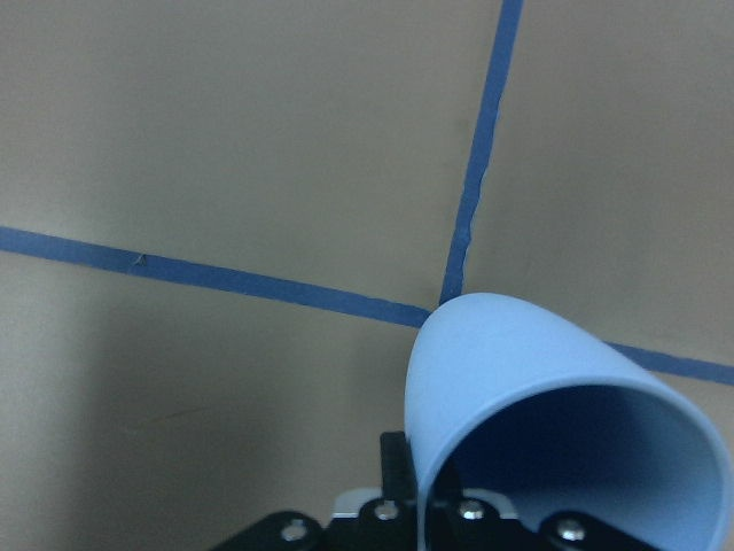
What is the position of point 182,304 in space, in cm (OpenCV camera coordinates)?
(-8.2, 1.3, 23.0)

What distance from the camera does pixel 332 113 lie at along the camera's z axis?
0.763 ft

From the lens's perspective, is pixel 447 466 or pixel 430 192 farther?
pixel 430 192

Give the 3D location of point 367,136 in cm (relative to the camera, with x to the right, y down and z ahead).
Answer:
(-0.2, -6.1, 23.5)

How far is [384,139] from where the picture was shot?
0.775 feet

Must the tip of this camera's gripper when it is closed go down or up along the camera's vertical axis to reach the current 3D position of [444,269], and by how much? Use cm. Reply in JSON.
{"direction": "up", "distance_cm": 6.1}

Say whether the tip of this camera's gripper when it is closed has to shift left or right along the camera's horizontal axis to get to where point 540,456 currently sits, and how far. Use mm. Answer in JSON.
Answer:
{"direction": "right", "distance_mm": 48}

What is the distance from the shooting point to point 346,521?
113mm

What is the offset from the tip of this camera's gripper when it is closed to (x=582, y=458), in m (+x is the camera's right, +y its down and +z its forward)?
(0.059, 0.004, 0.018)

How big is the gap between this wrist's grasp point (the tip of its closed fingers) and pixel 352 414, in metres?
0.083

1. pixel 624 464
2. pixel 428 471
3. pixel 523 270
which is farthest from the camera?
pixel 523 270

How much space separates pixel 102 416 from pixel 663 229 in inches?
10.62

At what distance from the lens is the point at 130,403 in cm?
22.9

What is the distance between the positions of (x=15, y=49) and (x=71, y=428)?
0.159 m

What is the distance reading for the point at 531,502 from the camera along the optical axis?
0.177 m

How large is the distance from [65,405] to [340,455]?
14.8 centimetres

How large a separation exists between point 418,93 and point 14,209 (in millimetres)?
178

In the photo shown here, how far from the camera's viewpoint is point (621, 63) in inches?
9.72

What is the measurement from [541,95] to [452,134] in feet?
0.150

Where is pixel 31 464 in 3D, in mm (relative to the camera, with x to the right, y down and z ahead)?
(-146, 81, 226)

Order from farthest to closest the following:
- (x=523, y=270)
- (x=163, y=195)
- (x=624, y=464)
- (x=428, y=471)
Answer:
(x=523, y=270)
(x=163, y=195)
(x=624, y=464)
(x=428, y=471)

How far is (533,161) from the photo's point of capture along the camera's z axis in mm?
245

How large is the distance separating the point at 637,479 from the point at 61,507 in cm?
22.9

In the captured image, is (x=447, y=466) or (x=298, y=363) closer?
(x=447, y=466)

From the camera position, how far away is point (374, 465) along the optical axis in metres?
0.244

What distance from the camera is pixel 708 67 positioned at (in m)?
0.251
